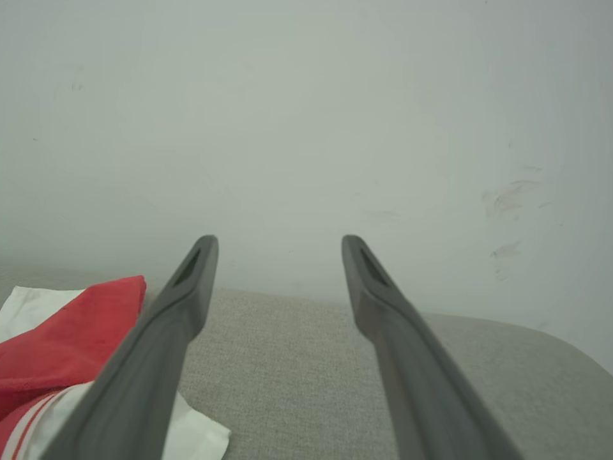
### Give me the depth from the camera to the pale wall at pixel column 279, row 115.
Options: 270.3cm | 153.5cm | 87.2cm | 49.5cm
49.5cm

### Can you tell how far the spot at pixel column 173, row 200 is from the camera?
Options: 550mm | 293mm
550mm

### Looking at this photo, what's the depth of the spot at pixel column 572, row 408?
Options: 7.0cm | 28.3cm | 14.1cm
28.3cm

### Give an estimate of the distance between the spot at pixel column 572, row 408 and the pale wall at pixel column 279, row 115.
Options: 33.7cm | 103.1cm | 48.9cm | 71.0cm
48.9cm

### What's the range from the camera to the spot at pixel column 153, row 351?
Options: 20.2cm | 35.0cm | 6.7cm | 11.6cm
6.7cm

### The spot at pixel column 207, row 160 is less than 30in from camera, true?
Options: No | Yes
Yes

